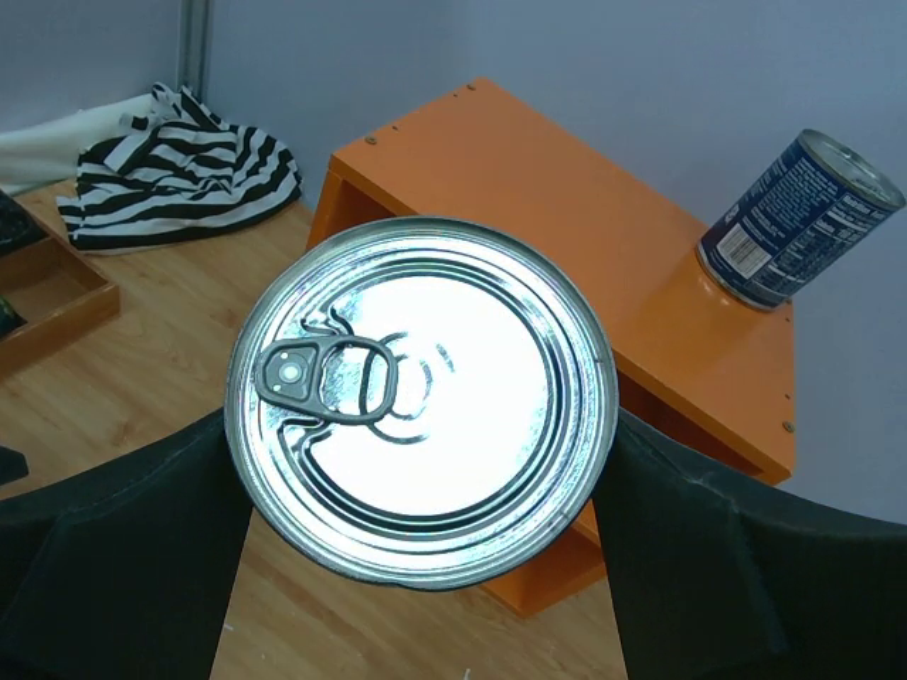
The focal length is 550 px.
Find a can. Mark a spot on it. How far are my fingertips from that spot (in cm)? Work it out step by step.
Where the fingertips would meet: at (425, 409), depth ≈ 14.9 cm
Can: at (819, 199), depth ≈ 37.1 cm
Ahead = object depth - fingertip depth = 37.1 - 14.9 = 22.2 cm
Right of the fingertips ≈ 25.8 cm
Down from the fingertips ≈ -11.3 cm
Straight-line distance = sqrt(ahead^2 + right^2 + down^2) = sqrt(22.2^2 + 25.8^2 + (-11.3)^2) = 35.9 cm
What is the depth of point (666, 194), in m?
0.63
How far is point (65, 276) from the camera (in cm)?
60.3
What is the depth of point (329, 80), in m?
0.75
